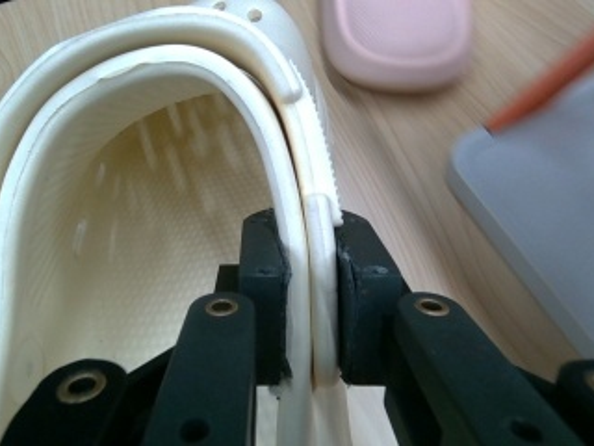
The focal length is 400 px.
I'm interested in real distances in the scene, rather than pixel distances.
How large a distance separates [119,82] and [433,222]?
172mm

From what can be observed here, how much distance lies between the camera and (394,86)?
23.8cm

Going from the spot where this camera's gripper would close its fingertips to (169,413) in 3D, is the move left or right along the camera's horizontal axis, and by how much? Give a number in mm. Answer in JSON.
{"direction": "left", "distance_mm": 17}

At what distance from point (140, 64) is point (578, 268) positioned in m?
0.207

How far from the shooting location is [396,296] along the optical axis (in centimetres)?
7.6

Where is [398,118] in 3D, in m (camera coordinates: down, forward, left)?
(-0.063, 0.246, -0.060)

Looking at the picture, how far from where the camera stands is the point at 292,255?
0.087 meters

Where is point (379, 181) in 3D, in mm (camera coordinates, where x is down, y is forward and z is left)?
(-23, 227, -45)

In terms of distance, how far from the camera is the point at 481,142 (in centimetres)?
22.5

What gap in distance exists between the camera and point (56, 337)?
0.395 ft

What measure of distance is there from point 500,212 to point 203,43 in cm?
17.2

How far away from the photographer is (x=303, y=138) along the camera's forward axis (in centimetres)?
9.1

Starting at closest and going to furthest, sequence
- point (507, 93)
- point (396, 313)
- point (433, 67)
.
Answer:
1. point (396, 313)
2. point (433, 67)
3. point (507, 93)

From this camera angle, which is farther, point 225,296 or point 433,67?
point 433,67

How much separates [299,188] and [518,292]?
15.8 centimetres

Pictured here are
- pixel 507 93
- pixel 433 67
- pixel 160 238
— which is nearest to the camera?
pixel 160 238

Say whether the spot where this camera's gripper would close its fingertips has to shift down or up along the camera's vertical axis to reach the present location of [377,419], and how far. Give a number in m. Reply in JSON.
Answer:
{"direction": "down", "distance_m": 0.078}

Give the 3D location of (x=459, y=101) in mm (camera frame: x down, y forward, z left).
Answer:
(-74, 251, -98)

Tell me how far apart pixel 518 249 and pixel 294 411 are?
162mm

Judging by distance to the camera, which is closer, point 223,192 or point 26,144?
point 26,144

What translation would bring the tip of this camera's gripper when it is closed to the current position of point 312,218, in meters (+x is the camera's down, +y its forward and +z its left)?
(-0.007, -0.024, -0.002)

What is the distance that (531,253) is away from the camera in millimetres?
200

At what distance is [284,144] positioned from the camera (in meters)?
0.090

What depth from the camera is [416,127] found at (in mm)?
243

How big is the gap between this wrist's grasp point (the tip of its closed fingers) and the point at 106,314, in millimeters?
96

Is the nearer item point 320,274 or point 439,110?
point 320,274

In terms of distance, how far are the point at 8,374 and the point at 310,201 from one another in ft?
0.269
